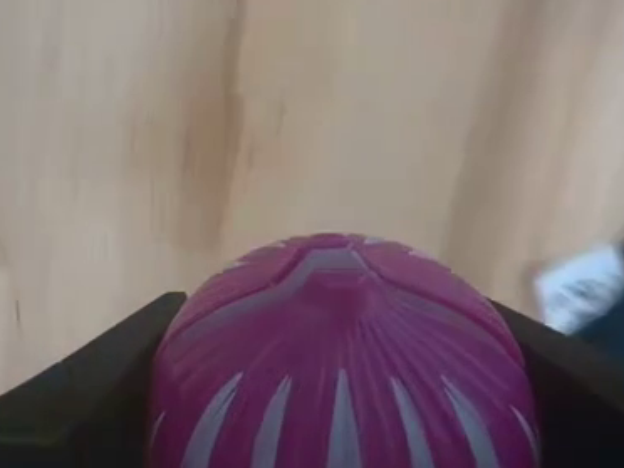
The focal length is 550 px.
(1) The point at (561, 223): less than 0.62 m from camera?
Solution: Yes.
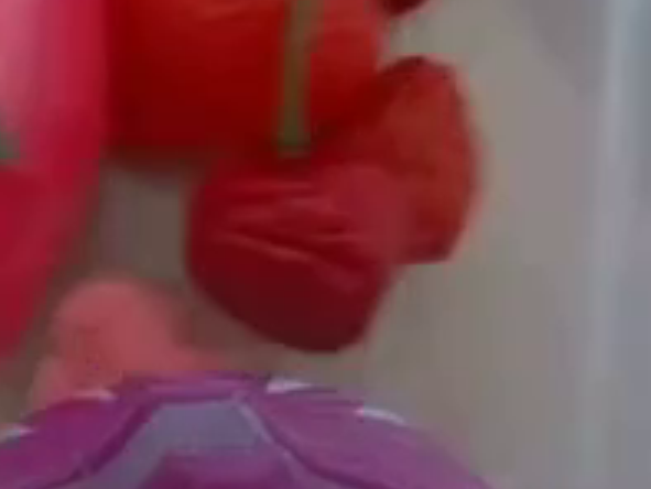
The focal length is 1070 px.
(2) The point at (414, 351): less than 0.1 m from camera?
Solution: No.
